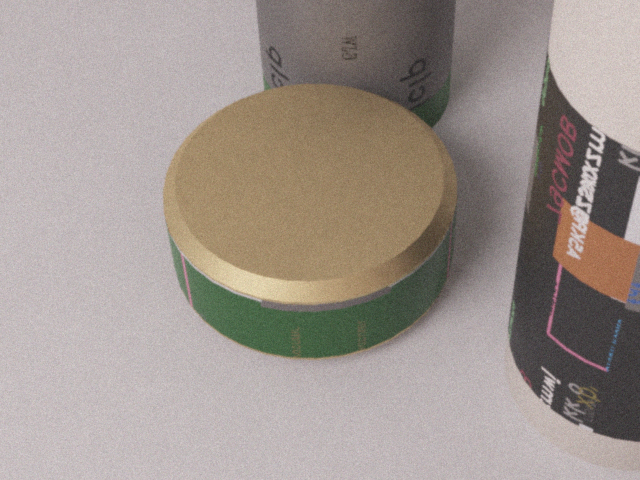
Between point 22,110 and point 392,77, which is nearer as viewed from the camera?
point 392,77

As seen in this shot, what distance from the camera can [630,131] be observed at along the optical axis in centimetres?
24.2

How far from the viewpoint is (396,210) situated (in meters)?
0.344

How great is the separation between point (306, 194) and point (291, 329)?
0.128 ft

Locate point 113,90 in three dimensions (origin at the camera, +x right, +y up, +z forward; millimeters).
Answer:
(-72, 52, 431)

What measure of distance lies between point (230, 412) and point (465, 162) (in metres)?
0.119

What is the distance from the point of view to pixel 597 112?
0.246 meters

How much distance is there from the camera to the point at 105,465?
0.335 metres

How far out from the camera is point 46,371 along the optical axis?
1.167ft

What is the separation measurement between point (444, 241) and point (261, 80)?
0.383ft

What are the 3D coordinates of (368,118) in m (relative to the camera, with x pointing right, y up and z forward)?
(0.014, 0.036, 0.368)

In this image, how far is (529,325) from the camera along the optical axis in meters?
0.314

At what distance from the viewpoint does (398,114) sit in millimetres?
369

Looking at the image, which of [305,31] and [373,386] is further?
[305,31]

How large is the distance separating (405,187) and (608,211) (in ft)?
0.318

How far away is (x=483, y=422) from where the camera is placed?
34.0 centimetres

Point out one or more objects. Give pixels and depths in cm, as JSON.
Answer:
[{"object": "can", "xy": [311, 220], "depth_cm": 34.3}]

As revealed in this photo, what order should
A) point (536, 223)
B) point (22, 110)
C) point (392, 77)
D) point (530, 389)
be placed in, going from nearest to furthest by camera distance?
point (536, 223) → point (530, 389) → point (392, 77) → point (22, 110)
